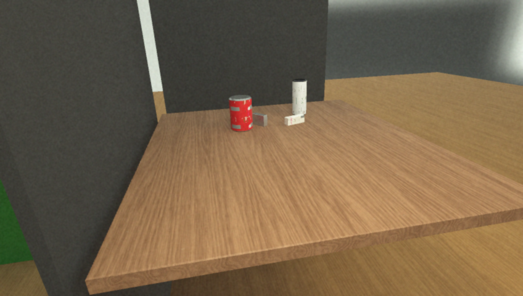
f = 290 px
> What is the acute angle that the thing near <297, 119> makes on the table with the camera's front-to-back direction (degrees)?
about 61 deg
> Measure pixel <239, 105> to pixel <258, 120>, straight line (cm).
about 11.6 cm
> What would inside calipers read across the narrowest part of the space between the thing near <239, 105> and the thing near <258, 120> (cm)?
about 2.6 cm
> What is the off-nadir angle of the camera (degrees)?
about 68 deg
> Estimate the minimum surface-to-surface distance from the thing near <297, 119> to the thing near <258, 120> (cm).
about 6.1 cm
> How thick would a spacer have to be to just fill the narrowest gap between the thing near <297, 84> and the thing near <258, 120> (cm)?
about 15.8 cm
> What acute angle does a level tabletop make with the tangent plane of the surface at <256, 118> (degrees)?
about 90 deg
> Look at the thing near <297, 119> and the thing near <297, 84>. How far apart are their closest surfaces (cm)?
about 6.4 cm
